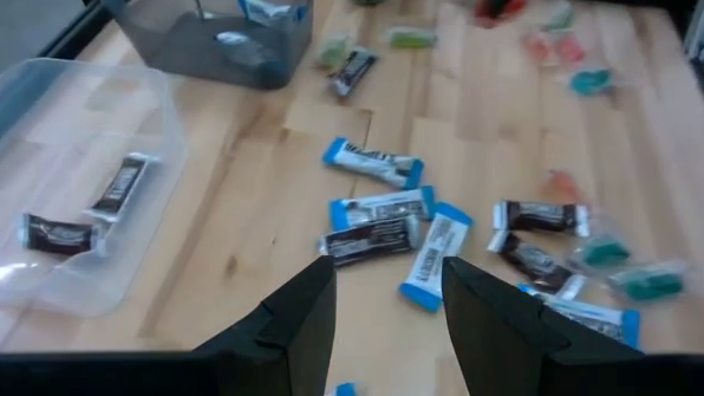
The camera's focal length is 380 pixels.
Compute the depth of the surface at (284, 98) in camera coordinates. (in cm)
41.8 cm.
distance camera the surface at (429, 376)
(in cm)
26.6 cm.
The surface at (232, 175) vs the surface at (331, 387), which is nearer the lens?
The surface at (331, 387).
what is distance of the surface at (116, 93) to the camera
(in cm)
42.0 cm.
